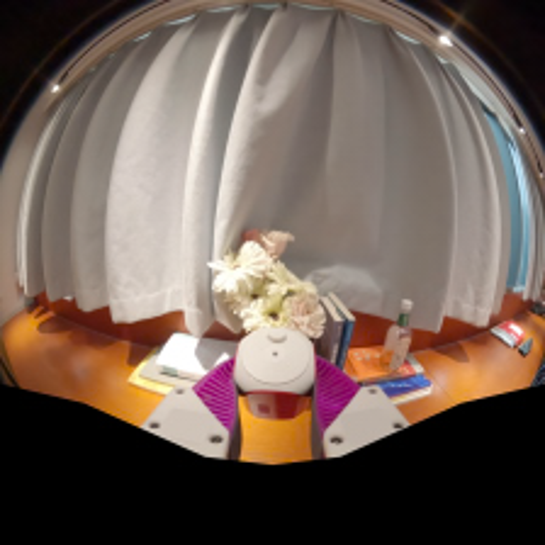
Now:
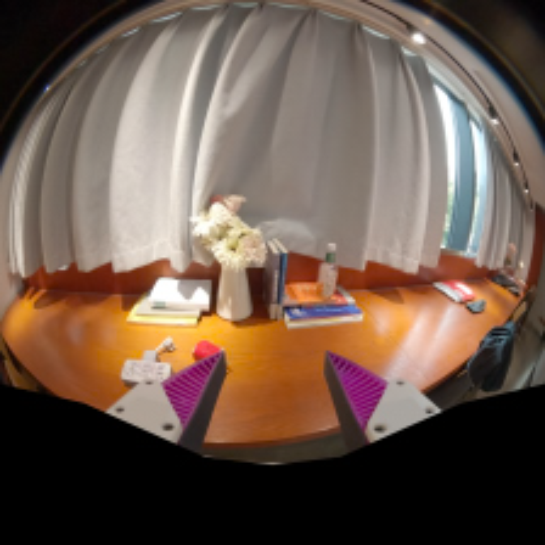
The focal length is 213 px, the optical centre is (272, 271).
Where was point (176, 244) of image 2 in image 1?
[190, 299]
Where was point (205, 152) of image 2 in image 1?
[233, 163]
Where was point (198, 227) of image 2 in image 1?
[221, 278]
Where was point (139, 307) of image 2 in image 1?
[145, 368]
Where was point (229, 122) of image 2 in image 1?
[267, 123]
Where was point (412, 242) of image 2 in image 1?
[486, 288]
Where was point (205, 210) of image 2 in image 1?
[233, 252]
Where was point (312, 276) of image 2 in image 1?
[375, 340]
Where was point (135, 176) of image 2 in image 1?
[140, 198]
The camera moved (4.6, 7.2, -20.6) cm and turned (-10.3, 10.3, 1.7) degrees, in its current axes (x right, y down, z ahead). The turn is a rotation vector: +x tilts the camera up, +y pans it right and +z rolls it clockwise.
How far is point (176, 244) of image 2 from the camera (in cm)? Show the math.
In image 1: (190, 299)
Lens distortion: too large to triangulate
Depth by eye ≈ 59.1 cm
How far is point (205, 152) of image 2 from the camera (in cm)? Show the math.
In image 1: (233, 163)
Lens distortion: too large to triangulate
Depth by eye ≈ 50.6 cm
